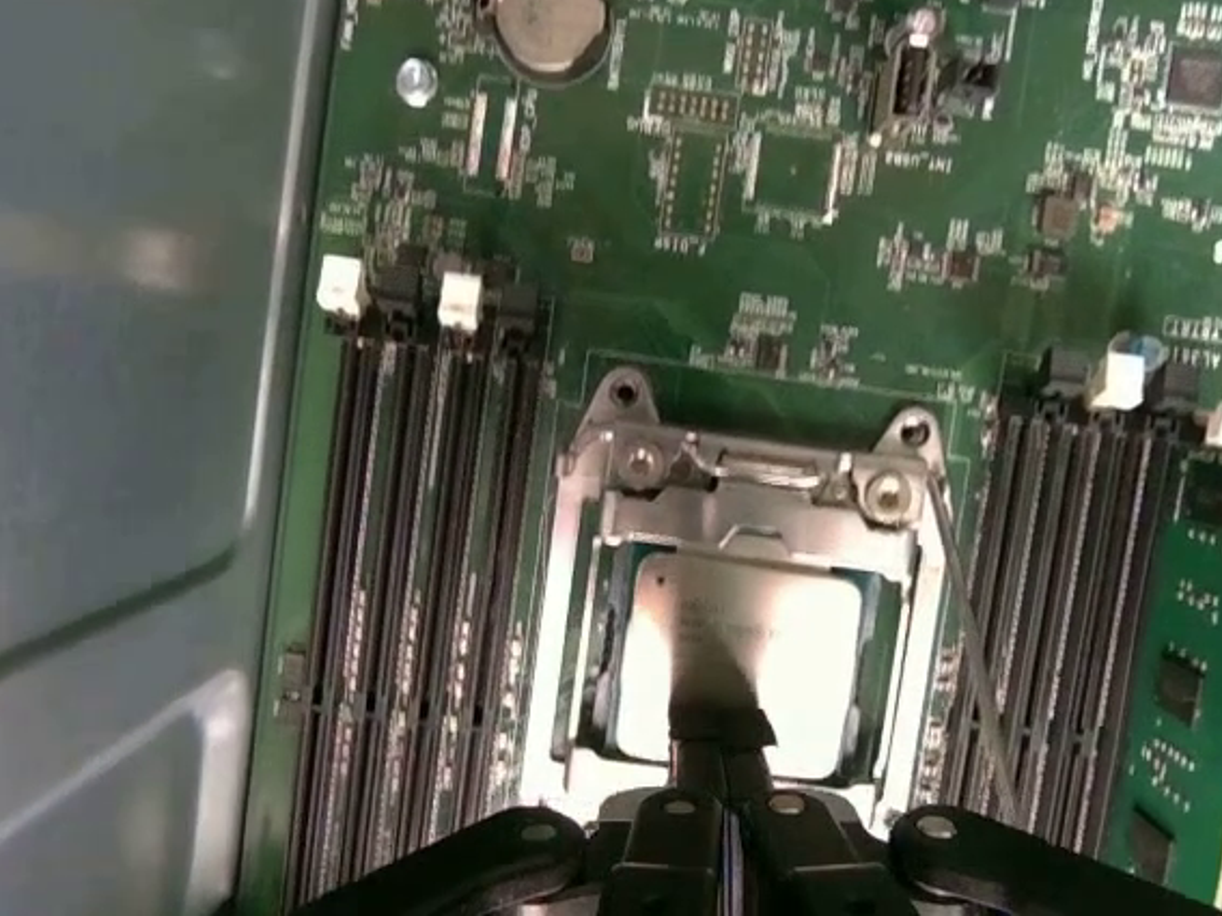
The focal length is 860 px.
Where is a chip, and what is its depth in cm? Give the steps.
Location: (1197, 70)
Edges: (1194, 108), (1201, 48)
Apparent size = sqrt((1201 - 1194)^2 + (108 - 48)^2) = 60 px
Real size ≈ 1.1 cm
Distance from the camera = focal length * real size / apparent size = 860 * 1.1 / 60 = 15.8 cm
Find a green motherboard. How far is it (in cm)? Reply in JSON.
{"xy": [703, 205], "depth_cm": 16.1}
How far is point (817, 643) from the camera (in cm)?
15.7
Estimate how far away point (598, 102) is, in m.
0.160
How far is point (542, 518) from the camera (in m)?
0.162
